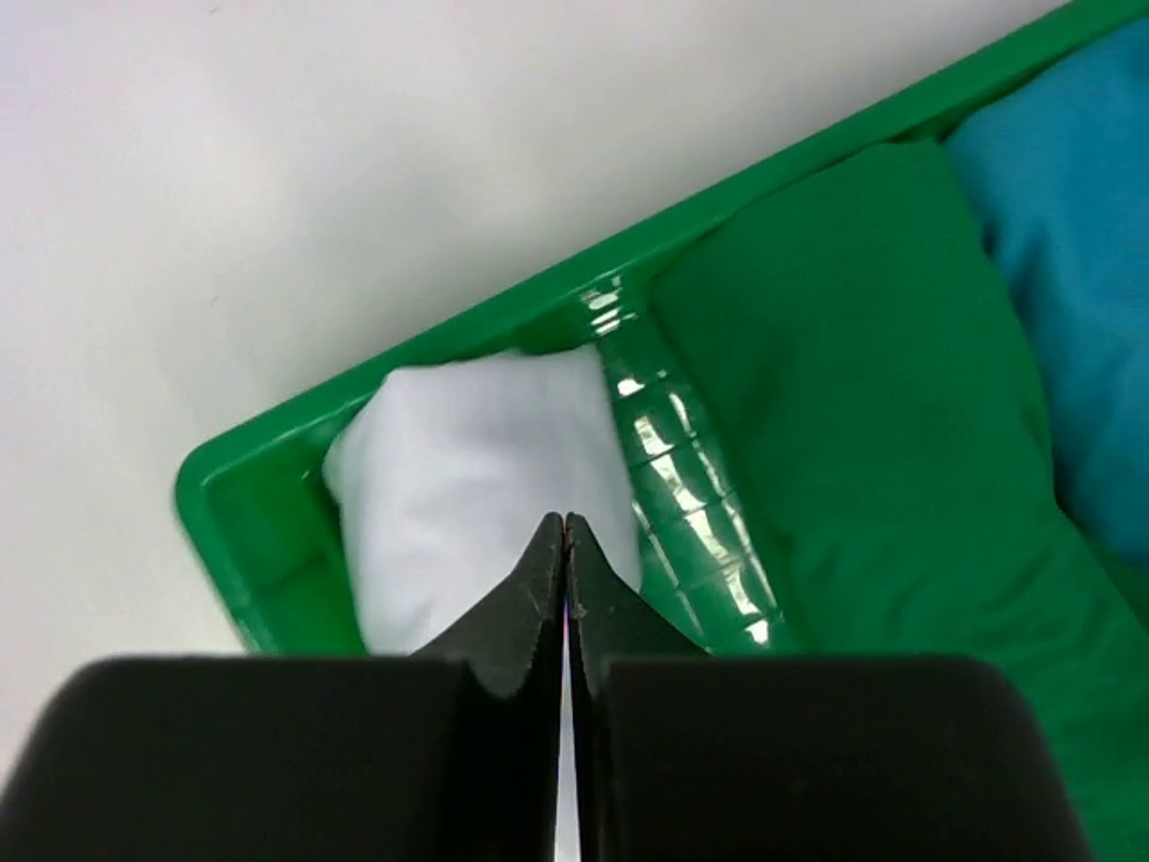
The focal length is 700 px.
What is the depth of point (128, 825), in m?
0.03
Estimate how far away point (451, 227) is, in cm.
26.8
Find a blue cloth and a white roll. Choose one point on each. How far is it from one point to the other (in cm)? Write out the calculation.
Blue cloth: pixel (1078, 216), depth ≈ 21.9 cm
White roll: pixel (458, 467), depth ≈ 20.5 cm
Offset across the image ≈ 20.8 cm
Depth offset = 21.9 - 20.5 = 1.4 cm
Distance = √(offset across the image² + depth offset²) = √(20.8² + 1.4²) = 20.8 cm
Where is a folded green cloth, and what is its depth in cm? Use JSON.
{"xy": [844, 360], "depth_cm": 21.3}
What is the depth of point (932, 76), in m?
0.21
